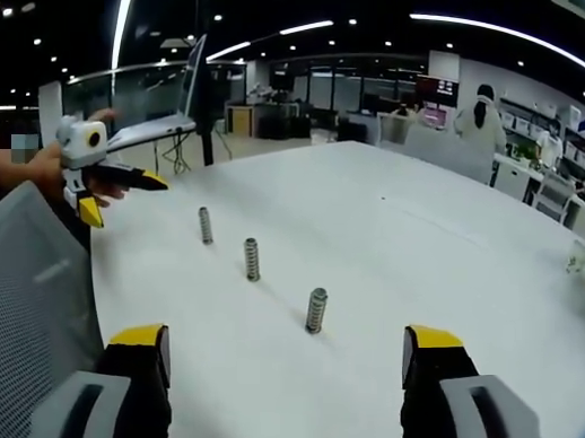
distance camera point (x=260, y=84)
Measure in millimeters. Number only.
5378

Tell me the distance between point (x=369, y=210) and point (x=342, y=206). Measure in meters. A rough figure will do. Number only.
0.06

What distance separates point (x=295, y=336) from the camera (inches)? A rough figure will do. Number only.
9

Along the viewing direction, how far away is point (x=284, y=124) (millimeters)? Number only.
5340

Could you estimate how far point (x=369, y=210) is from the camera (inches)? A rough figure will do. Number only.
19

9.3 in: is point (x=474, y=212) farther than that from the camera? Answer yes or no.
yes

